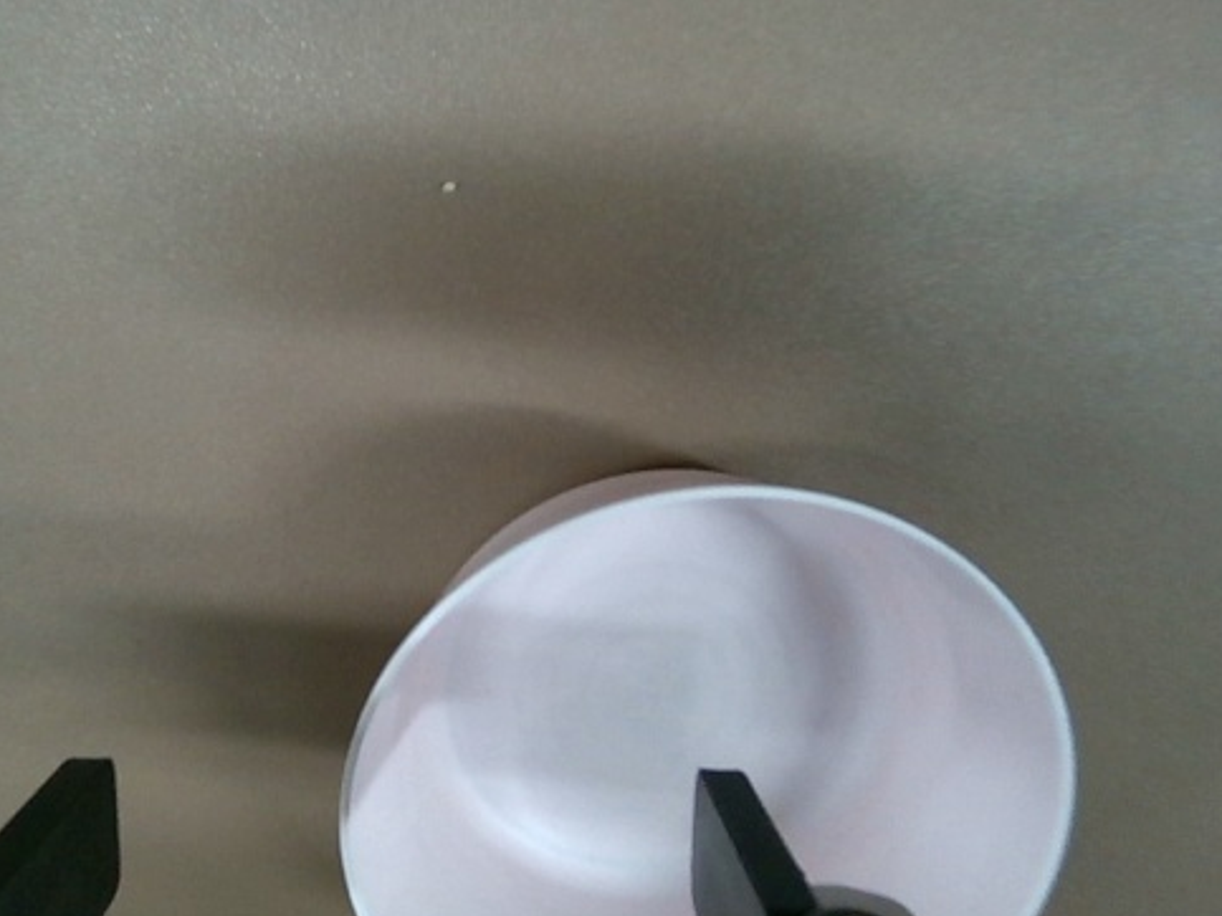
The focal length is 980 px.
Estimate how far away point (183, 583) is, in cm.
19.3
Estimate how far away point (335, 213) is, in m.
0.175
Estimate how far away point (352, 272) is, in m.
0.178
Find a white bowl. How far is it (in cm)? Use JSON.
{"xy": [659, 626], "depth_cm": 19.5}
